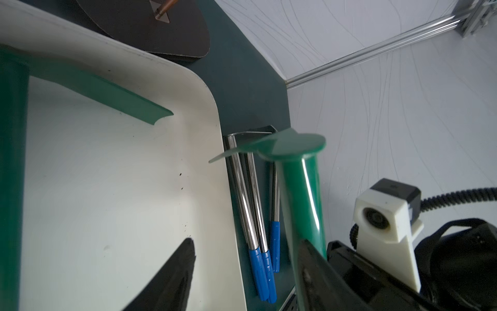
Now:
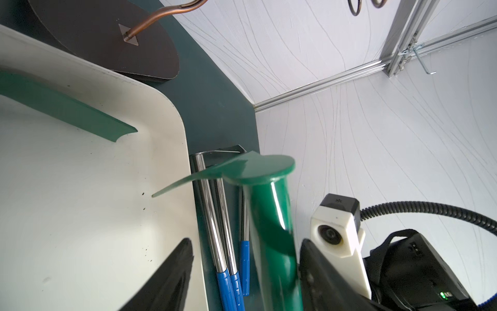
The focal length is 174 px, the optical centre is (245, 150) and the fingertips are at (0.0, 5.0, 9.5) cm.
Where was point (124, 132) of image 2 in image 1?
[161, 115]
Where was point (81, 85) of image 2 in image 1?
[120, 69]
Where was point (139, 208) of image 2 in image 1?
[177, 187]
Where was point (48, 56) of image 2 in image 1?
[88, 41]
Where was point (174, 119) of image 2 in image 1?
[207, 100]
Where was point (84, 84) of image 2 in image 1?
[122, 67]
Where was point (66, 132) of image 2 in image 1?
[110, 116]
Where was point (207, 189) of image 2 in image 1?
[239, 169]
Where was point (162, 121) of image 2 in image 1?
[196, 102]
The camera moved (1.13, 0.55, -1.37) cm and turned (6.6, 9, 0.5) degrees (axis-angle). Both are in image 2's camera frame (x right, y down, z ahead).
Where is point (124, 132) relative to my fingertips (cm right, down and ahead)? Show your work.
Same point in image 1: (161, 115)
Lens distortion: small
With the camera's turn undone = (161, 115) rotated by (-6.6, -9, -0.5) degrees = (126, 134)
Shift in x = 126 − 124 = 2 px, too small to triangulate
Depth ≈ 20.9 cm
Right of the camera ≈ -14.6 cm
Down from the camera ≈ -2.0 cm
From the fingertips = (right, down, depth) − fingertips = (-14.6, -2.0, 20.9) − (0.0, 5.0, 9.5) = (-14.6, -7.0, 11.4) cm
Between the fingers? no
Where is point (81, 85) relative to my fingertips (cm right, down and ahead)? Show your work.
Same point in image 1: (120, 69)
Lens distortion: small
With the camera's turn undone = (120, 69) rotated by (-6.6, -9, -0.5) degrees = (80, 84)
Shift in x = 80 − 81 = -1 px, too small to triangulate
Depth ≈ 18.3 cm
Right of the camera ≈ -17.3 cm
Down from the camera ≈ -6.4 cm
From the fingertips = (right, down, depth) − fingertips = (-17.3, -6.4, 18.3) − (0.0, 5.0, 9.5) = (-17.3, -11.4, 8.8) cm
Between the fingers? no
